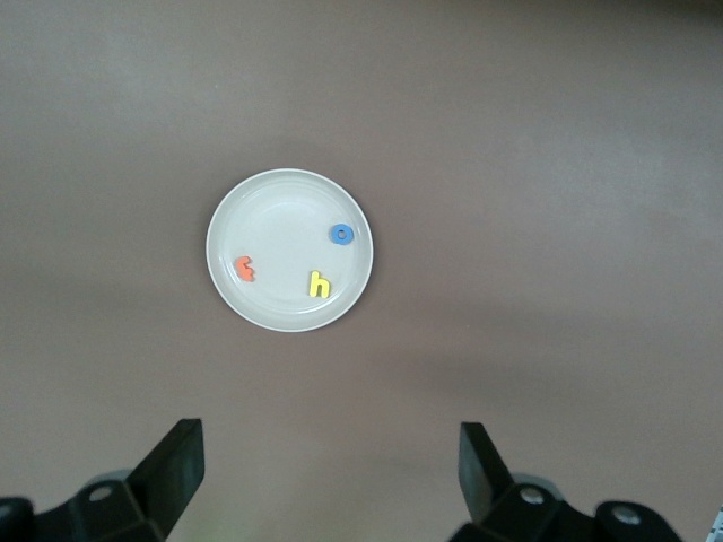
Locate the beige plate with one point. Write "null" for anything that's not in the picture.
(x=277, y=209)

